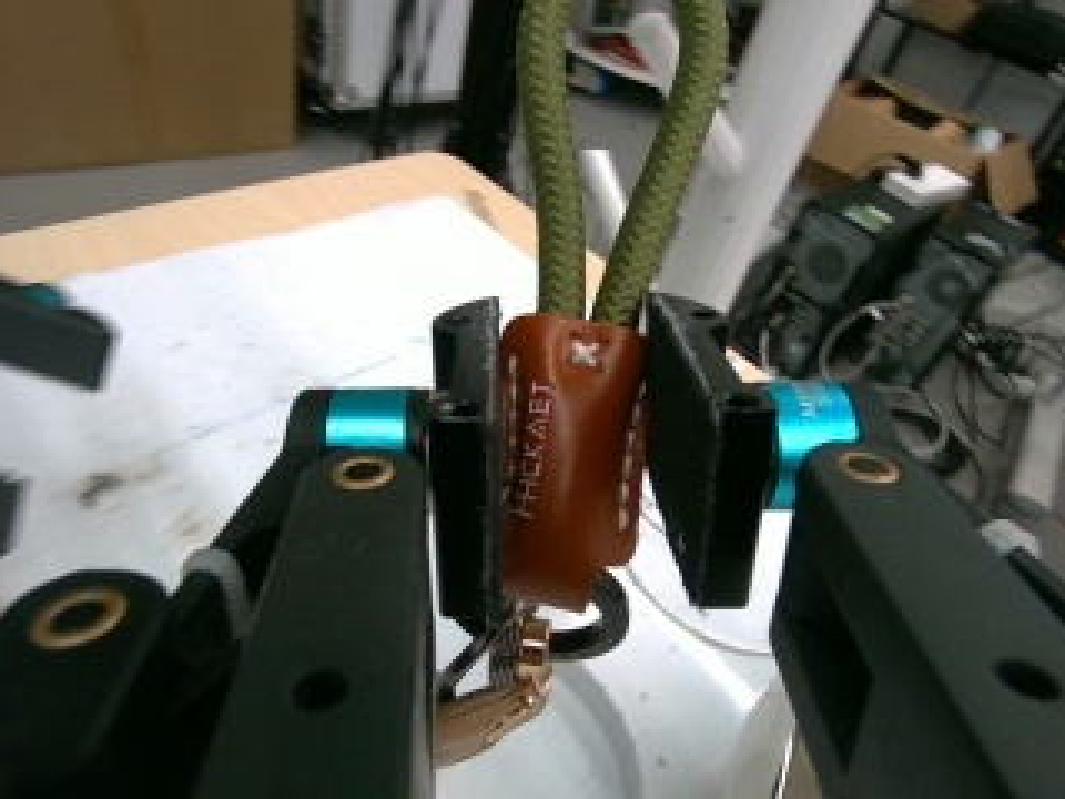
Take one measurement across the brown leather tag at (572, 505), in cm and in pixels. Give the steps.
Actual size ≈ 4.2 cm
Opposite edges: (572, 321), (572, 607)
Apparent size = 607 - 321 = 286 px
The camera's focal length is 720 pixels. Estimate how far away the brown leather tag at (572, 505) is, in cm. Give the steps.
Distance from the camera = focal length * actual size / apparent size = 720 * 4.2 / 286 = 10.6 cm
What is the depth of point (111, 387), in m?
0.33
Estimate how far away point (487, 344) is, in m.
0.10
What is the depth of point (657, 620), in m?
0.28
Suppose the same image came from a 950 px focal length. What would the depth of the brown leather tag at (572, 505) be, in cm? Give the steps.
Distance from the camera = focal length * actual size / apparent size = 950 * 4.2 / 286 = 14.0 cm
